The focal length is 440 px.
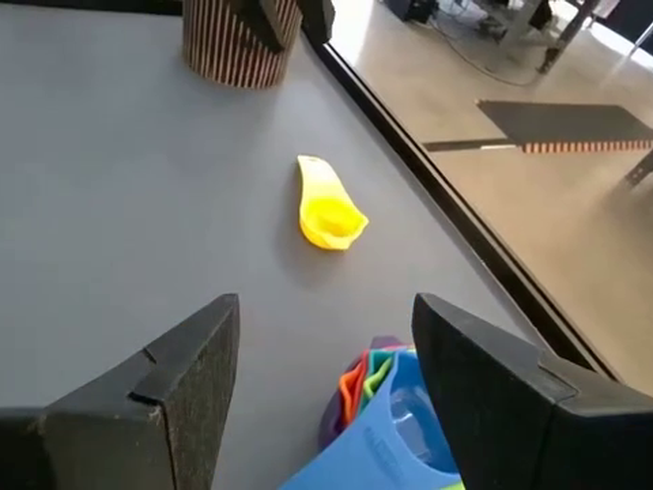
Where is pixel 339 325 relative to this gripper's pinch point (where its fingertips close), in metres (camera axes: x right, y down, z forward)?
(0.007, 0.041, 0.220)

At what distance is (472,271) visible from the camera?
41.4 centimetres

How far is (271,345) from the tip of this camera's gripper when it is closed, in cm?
20.2

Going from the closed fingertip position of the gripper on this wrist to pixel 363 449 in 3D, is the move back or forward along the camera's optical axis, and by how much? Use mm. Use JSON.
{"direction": "forward", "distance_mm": 87}

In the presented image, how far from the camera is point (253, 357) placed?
0.292 metres

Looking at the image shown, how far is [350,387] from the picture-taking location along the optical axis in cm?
23.6

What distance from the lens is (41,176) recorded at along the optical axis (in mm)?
335

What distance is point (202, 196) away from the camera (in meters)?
0.373

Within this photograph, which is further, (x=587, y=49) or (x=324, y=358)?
(x=587, y=49)

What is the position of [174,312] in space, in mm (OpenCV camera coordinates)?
(-103, 46, 295)

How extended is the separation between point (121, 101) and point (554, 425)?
1.524ft

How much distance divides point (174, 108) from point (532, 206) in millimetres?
2101

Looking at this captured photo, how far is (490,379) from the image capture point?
78mm

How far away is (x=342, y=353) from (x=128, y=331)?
0.471ft

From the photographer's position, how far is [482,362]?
0.080 metres

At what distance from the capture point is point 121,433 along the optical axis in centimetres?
4.4

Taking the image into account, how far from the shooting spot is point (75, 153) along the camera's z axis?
363 millimetres

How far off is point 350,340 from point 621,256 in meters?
2.262

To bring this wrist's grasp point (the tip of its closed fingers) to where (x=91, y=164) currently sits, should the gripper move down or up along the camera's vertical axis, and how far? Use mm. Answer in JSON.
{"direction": "up", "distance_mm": 87}

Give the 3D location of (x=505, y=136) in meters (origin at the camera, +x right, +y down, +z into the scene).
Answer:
(1.000, -0.608, 2.588)

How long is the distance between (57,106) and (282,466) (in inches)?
14.45

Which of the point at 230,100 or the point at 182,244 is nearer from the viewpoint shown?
the point at 182,244

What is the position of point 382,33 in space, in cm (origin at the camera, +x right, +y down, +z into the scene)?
(38.6, -146.9, 313.2)

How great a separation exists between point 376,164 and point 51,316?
33.9 cm

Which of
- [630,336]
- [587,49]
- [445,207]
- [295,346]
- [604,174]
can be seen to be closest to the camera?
[295,346]

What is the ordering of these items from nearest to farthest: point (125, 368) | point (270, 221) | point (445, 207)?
1. point (125, 368)
2. point (270, 221)
3. point (445, 207)

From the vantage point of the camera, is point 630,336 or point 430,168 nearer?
point 430,168
